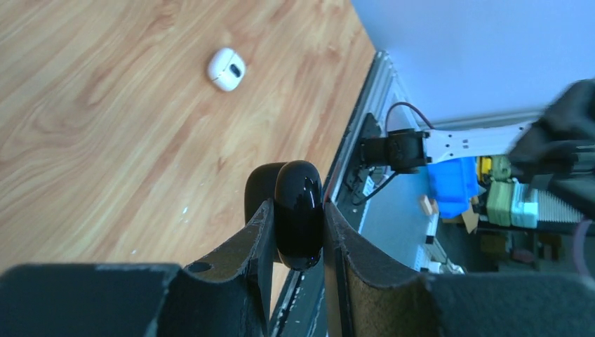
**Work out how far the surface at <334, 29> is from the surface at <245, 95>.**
299 mm.

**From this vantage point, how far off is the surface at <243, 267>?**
74 mm.

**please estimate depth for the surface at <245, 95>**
442 mm.

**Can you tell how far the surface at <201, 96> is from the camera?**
387 mm.

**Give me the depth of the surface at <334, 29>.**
625 mm.

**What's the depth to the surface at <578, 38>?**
619 mm.

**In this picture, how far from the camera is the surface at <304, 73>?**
547 mm.

